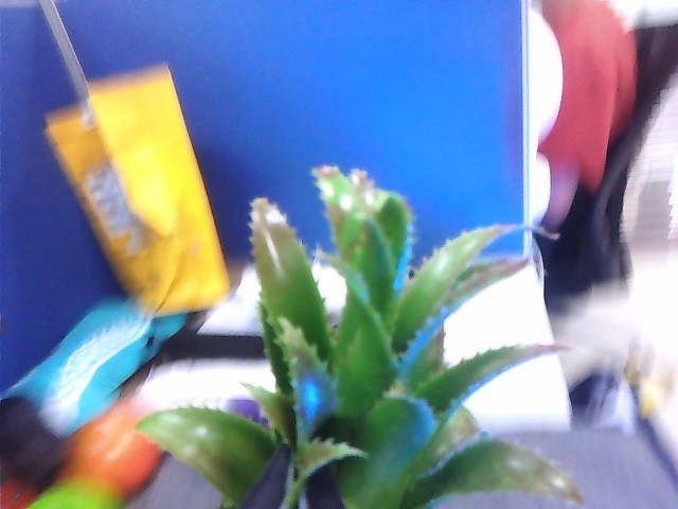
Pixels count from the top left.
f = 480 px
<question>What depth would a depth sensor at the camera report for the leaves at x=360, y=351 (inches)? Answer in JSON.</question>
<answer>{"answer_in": 4}</answer>
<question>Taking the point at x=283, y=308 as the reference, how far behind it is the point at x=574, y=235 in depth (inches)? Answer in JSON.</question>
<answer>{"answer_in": 49}</answer>
